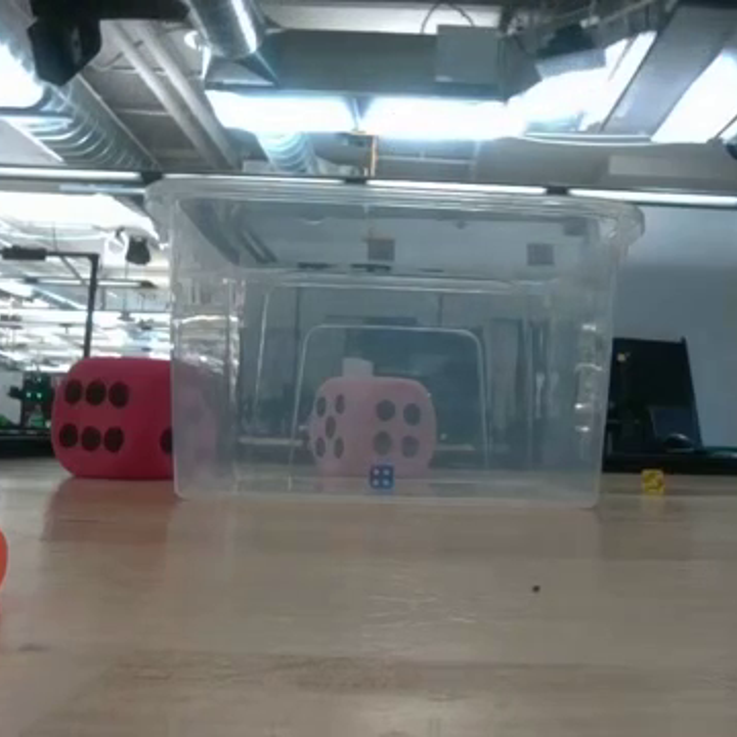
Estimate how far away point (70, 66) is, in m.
0.467
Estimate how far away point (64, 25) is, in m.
0.417
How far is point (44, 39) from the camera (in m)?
0.429
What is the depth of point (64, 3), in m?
0.405
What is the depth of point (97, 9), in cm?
41.0
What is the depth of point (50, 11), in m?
0.421
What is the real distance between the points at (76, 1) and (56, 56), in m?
0.048
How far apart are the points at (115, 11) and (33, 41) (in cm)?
6.5
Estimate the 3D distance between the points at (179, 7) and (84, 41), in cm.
11.2
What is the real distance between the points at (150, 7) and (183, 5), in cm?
2.0
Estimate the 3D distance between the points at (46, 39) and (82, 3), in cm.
4.4
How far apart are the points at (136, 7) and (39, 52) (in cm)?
8.0
